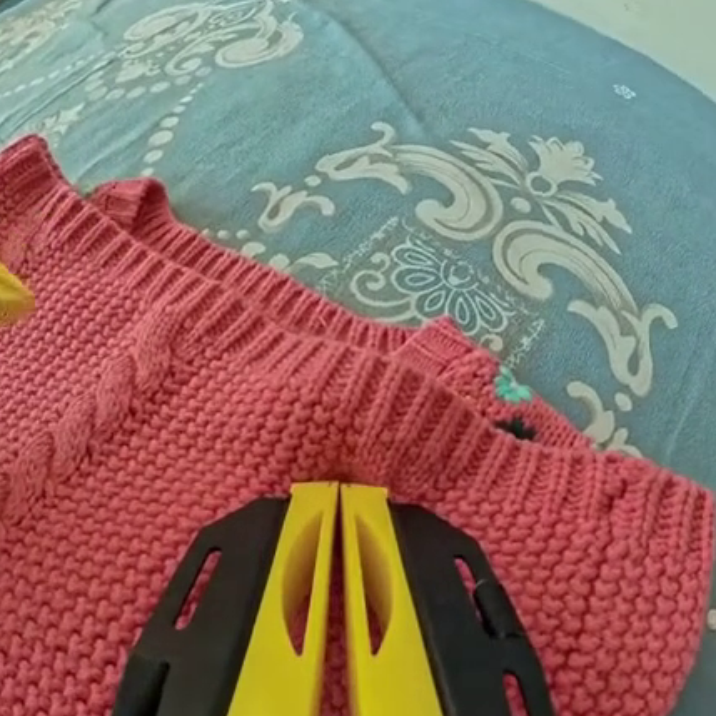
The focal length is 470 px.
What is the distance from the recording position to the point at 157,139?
0.32 meters

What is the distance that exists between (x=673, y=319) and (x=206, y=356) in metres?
0.26

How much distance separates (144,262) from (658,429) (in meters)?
0.27

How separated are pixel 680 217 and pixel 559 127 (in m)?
0.11

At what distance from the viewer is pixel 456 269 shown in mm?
256

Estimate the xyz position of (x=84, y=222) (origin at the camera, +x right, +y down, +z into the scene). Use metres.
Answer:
(-0.148, -0.084, 0.237)

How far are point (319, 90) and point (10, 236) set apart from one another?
0.774 ft

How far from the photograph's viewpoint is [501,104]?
336 mm

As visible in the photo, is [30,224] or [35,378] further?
[30,224]

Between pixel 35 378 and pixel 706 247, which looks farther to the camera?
pixel 706 247

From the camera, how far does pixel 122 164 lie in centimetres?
30.7

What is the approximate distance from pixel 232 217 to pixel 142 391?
135 mm

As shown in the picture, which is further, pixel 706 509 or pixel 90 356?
pixel 90 356

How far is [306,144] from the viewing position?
1.008 feet

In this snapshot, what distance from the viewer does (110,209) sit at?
0.26m

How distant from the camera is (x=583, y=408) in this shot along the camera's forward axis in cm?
21.9

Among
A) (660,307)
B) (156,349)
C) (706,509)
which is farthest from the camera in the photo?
(660,307)

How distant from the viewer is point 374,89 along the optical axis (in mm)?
339

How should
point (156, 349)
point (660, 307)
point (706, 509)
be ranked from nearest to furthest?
point (706, 509)
point (156, 349)
point (660, 307)

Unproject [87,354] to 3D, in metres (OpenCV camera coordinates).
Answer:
(-0.121, -0.007, 0.193)

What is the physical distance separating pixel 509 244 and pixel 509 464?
148mm

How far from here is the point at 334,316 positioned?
23.4 centimetres

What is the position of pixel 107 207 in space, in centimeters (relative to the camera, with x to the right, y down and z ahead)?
(-14.5, -9.8, 25.8)
